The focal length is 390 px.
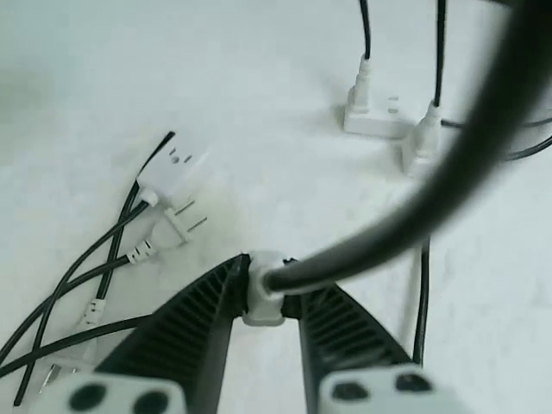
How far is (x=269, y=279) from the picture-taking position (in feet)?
0.387

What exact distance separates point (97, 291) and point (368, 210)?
0.563 ft

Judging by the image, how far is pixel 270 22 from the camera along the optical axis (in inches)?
13.26

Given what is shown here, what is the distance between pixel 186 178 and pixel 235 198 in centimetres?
3.4

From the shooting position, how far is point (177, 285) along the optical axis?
0.233m

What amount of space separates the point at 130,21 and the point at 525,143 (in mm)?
329

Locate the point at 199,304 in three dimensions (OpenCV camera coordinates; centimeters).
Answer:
(-1.9, 2.7, 10.4)

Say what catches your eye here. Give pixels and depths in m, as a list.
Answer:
- single socket (177, 166): 0.245 m
- white plug (260, 302): 0.121 m
- table (87, 70): 0.318 m
- loose plug (173, 228): 0.245 m

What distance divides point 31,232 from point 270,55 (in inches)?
8.51

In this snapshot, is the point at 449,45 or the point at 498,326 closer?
the point at 498,326

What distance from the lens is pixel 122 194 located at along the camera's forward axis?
0.861 ft

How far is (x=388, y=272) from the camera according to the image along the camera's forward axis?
233 millimetres

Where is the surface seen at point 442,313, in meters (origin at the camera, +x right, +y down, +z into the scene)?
(0.097, 0.063, 0.222)

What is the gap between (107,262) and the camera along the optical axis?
234 millimetres

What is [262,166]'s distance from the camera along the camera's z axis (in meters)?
0.268

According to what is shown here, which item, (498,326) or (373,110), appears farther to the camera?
(373,110)

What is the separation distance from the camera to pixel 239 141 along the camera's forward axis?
0.917 feet

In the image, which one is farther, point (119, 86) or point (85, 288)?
point (119, 86)
